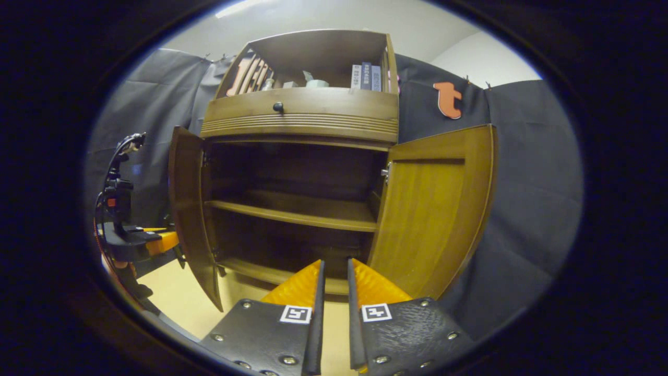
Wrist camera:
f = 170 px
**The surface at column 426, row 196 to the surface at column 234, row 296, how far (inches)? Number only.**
24.0

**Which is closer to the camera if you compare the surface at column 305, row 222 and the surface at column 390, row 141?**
surface at column 390, row 141

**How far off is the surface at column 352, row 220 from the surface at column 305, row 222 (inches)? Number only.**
4.9

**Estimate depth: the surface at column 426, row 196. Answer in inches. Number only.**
7.0

